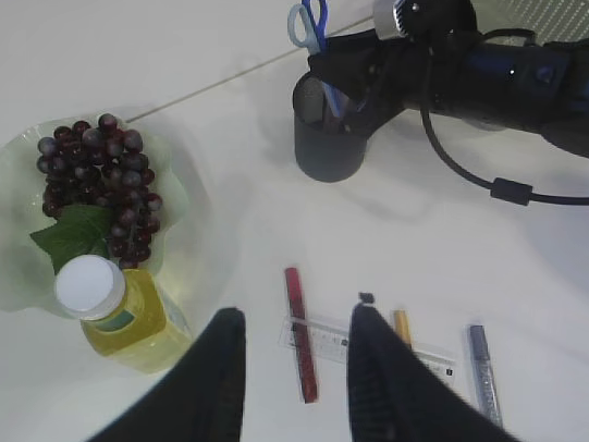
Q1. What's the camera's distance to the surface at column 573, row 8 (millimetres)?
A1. It's 592 millimetres away.

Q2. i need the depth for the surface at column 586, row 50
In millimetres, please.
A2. Somewhere near 344 millimetres.

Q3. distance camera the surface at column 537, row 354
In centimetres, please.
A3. 52.7 centimetres or so.

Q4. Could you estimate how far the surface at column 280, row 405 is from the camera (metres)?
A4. 0.511 metres from the camera.

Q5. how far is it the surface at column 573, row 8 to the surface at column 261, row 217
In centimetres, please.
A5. Roughly 41.3 centimetres.

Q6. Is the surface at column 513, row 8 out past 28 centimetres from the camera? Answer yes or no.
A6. yes

